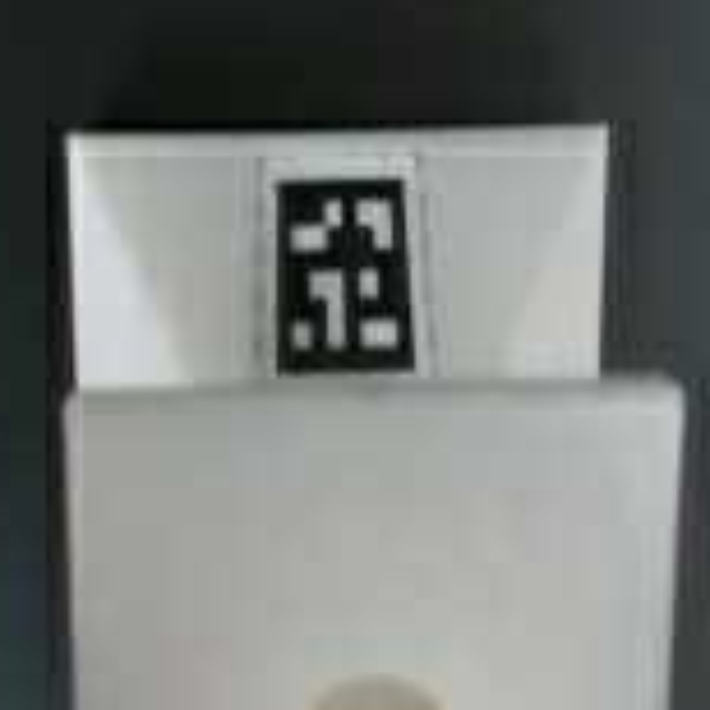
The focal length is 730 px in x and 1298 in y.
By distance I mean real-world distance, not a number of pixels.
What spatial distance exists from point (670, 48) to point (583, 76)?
0.016 metres

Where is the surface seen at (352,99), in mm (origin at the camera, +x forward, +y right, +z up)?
(128, 0, 25)

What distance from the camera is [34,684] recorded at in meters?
0.130

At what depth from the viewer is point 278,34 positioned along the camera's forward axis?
0.126 metres

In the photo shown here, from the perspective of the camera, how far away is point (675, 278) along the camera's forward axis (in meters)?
0.135

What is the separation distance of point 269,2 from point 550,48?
4.9cm

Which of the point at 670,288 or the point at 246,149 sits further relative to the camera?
the point at 670,288

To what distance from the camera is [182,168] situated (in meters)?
0.109

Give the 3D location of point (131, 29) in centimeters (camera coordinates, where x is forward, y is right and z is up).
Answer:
(12.4, -3.8, 3.1)

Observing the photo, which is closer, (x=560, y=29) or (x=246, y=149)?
(x=246, y=149)

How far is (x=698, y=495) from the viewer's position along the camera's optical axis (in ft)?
0.455

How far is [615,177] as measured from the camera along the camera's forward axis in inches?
5.24

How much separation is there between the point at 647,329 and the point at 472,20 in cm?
4.5

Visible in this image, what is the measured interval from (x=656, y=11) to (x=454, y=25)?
0.116 ft

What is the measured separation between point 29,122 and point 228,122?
0.034 meters

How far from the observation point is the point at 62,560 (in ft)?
0.422

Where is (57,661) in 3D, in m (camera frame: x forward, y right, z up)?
(0.130, -0.054, -0.032)

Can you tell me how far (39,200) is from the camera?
12.4cm

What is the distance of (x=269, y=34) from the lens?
0.414ft

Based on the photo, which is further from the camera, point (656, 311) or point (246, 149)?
point (656, 311)
